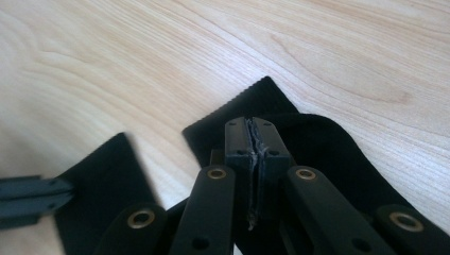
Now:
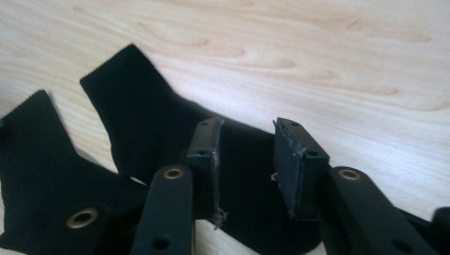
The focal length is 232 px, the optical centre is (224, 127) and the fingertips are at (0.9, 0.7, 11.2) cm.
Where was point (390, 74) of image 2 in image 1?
out of view
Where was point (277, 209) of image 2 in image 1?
out of view
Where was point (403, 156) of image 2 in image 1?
out of view
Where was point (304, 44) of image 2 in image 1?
out of view
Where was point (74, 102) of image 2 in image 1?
[165, 155]
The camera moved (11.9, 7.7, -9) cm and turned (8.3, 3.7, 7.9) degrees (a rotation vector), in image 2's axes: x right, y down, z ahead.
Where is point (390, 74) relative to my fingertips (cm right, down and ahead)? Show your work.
In image 1: out of view, so can't triangulate
Estimated depth ≈ 19.0 cm
Right of the camera = (x − centre x) × depth ÷ focal length = (390 − 224) × 19.0 ÷ 232 = 13.6 cm
Down from the camera = (y − centre y) × depth ÷ focal length = (74 − 127) × 19.0 ÷ 232 = -4.3 cm
From the fingertips = (right, down, depth) − fingertips = (13.6, -4.3, 19.0) − (0.9, 0.7, 11.2) = (12.7, -5.0, 7.8) cm
If I closed now, would that point be between the fingertips? no
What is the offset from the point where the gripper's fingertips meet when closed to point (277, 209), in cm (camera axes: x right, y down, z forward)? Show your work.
In image 1: out of view, so can't triangulate
Estimated depth ≈ 16.2 cm
Right of the camera = (x − centre x) × depth ÷ focal length = (277 − 224) × 16.2 ÷ 232 = 3.7 cm
Down from the camera = (y − centre y) × depth ÷ focal length = (209 − 127) × 16.2 ÷ 232 = 5.7 cm
From the fingertips = (right, down, depth) − fingertips = (3.7, 5.7, 16.2) − (0.9, 0.7, 11.2) = (2.8, 5.0, 5.0) cm
If I closed now, would that point be between the fingertips? no
